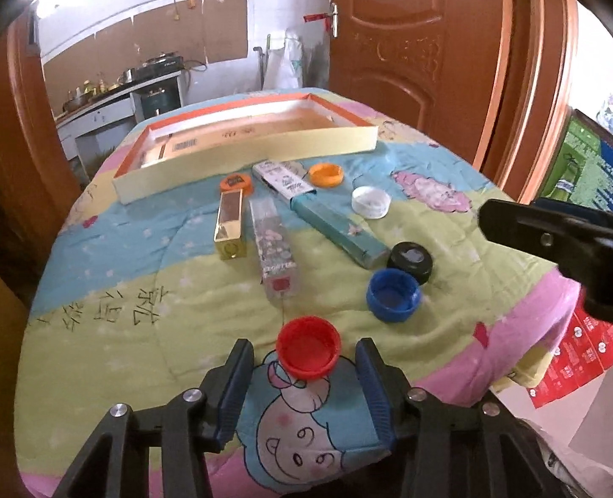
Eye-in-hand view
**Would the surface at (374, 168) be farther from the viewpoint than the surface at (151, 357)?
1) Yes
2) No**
1

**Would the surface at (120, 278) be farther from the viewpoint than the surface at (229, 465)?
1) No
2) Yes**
2

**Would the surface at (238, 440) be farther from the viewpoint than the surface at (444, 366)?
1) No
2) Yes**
1

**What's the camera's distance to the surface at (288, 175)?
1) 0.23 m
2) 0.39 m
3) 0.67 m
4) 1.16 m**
1

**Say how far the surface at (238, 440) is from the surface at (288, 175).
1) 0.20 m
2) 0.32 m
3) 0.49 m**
1

